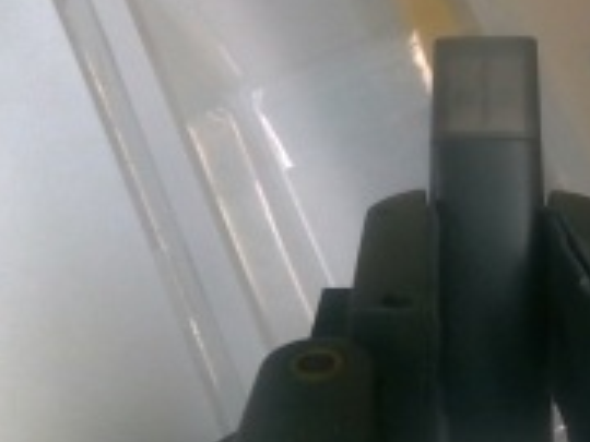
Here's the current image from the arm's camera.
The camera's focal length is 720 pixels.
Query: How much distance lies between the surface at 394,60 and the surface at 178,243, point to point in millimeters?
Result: Looks like 120mm.
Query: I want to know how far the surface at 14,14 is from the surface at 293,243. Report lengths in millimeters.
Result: Straight line: 162mm.
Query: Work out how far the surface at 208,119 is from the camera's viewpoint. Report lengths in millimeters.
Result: Its depth is about 315mm.
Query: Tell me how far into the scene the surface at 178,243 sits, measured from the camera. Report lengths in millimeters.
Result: Somewhere near 306mm.
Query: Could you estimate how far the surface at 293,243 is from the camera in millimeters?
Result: The camera is 300mm from the surface at 293,243.
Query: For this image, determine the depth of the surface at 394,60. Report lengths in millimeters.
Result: Around 307mm.
